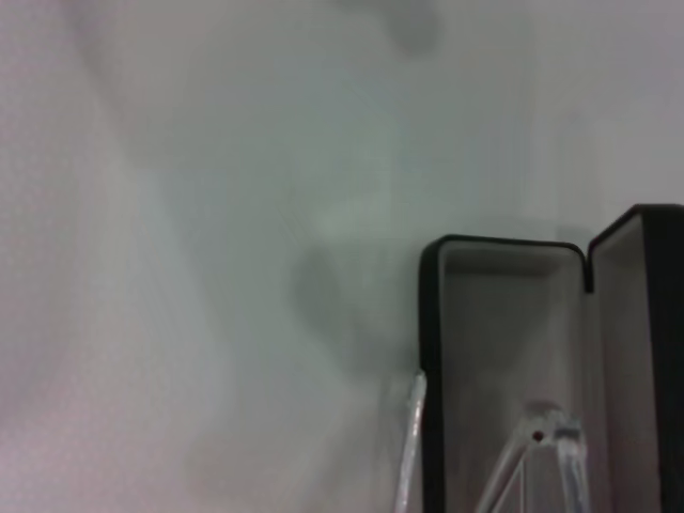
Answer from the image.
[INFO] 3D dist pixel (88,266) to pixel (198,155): 54mm
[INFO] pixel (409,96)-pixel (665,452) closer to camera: pixel (665,452)
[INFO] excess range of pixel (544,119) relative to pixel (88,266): 70mm
